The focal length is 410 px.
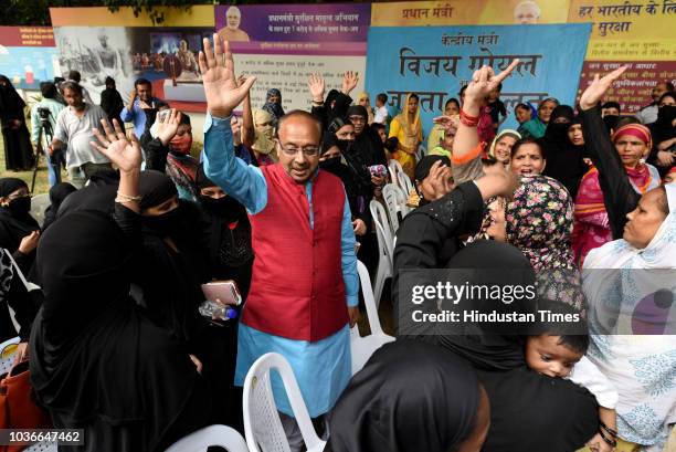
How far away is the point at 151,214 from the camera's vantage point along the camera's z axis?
1753 mm

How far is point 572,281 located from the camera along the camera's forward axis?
182cm

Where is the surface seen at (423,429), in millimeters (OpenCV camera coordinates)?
(171, 405, 821)

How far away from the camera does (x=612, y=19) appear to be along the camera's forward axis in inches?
237

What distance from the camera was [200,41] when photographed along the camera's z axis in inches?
357

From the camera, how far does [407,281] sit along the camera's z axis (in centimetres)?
134

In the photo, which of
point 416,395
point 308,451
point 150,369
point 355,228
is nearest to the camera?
point 416,395

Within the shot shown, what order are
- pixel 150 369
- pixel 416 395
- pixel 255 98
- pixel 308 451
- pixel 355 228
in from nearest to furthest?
pixel 416 395 < pixel 150 369 < pixel 308 451 < pixel 355 228 < pixel 255 98

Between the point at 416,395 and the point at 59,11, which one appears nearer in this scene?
the point at 416,395

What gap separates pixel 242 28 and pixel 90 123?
5.12 m

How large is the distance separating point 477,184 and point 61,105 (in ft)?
21.7

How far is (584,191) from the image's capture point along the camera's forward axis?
2.54 metres

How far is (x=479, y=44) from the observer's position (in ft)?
22.4

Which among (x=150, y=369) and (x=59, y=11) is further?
(x=59, y=11)

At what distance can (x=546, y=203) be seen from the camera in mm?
1768

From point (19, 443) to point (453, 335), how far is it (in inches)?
62.7

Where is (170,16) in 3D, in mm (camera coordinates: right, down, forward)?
(-3682, -4618, 9070)

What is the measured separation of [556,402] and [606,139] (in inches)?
54.7

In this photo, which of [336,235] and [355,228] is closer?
[336,235]

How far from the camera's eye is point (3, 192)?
8.39 feet

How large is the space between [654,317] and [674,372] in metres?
0.22

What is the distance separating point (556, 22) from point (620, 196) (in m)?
5.69

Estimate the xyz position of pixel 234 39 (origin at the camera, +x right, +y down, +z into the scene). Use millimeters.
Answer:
(-2190, -3959, 8742)
